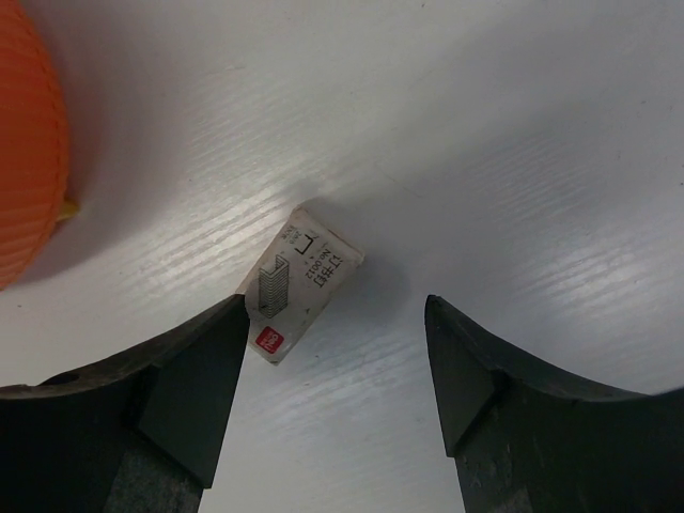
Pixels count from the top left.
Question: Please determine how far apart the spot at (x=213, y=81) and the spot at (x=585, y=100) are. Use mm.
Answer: approximately 134mm

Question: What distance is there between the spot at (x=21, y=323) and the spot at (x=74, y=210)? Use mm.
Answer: approximately 60mm

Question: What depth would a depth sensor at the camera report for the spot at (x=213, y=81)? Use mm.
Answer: approximately 154mm

